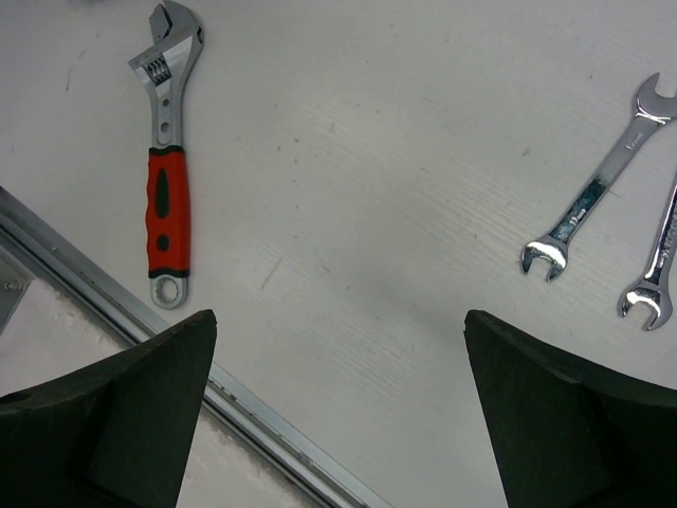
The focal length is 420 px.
If you number the objects in this photo along a horizontal line so that the adjustable wrench at (163, 68) gets a smaller number than the silver spanner at (654, 110), do you start counting from the left or right? Return JSON. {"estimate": "left"}
If x increases rightward in the image, is the image x of the silver spanner at (654, 110) minus the image x of the adjustable wrench at (163, 68) positive or negative? Return JSON. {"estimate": "positive"}
